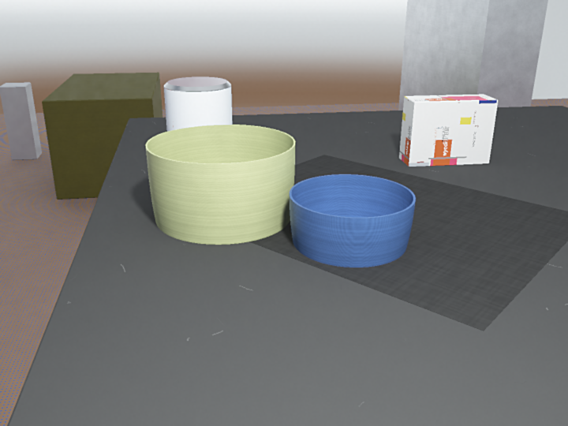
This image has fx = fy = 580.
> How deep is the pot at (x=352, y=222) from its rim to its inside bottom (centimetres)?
4
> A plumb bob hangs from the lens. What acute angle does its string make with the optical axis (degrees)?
68
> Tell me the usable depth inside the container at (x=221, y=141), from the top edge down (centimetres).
7
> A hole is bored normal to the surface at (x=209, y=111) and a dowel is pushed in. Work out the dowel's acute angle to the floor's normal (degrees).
90
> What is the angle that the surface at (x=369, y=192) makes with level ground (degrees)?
87
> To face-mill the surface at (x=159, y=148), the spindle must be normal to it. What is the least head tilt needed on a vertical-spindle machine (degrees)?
90
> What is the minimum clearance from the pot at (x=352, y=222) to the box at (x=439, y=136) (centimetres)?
19
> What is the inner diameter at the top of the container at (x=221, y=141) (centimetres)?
14
